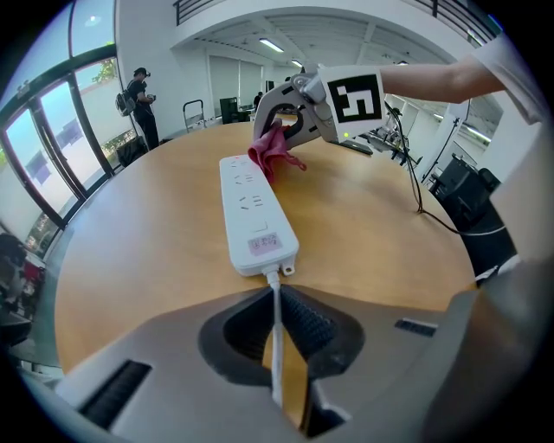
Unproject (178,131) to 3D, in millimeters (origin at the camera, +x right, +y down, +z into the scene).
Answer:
(-2461, -2312, 2432)

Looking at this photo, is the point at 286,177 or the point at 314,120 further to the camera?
the point at 286,177

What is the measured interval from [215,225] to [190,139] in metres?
0.41

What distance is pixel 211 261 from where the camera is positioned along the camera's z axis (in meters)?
0.13

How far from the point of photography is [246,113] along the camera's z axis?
3.36 metres

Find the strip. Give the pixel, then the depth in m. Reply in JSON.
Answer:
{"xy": [249, 214], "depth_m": 0.134}

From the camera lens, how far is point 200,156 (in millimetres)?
273

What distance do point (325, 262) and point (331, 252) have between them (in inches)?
0.65

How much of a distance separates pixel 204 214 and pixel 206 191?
0.05m

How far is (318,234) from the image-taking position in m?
0.16

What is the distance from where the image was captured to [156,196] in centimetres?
17.9

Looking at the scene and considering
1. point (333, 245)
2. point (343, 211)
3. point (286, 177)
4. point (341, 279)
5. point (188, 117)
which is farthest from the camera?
point (188, 117)

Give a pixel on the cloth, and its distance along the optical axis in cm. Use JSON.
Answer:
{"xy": [273, 153], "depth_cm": 17.1}

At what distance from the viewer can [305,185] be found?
222 mm

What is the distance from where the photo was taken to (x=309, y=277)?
0.414 feet

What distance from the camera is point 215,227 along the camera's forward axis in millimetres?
153

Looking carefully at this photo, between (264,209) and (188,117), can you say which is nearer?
(264,209)

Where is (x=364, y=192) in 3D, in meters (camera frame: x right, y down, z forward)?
(0.178, -0.061, 0.232)

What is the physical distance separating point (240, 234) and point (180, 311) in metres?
0.11
